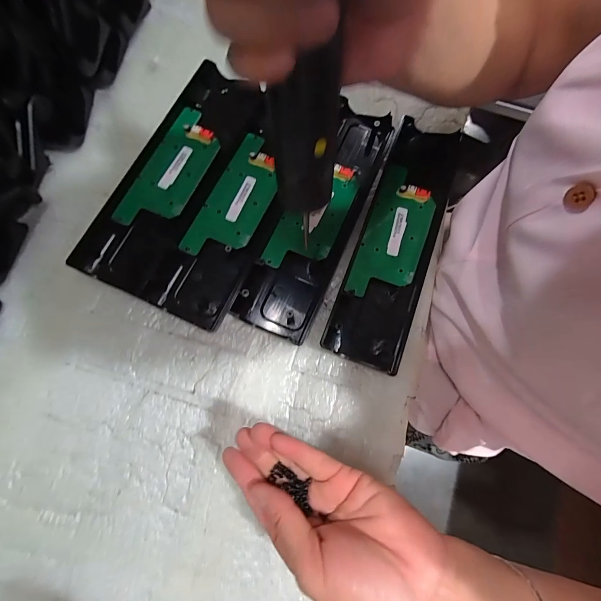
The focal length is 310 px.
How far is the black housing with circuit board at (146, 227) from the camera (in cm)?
29.6
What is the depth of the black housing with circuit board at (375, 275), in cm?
28.9
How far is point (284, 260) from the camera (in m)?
0.282
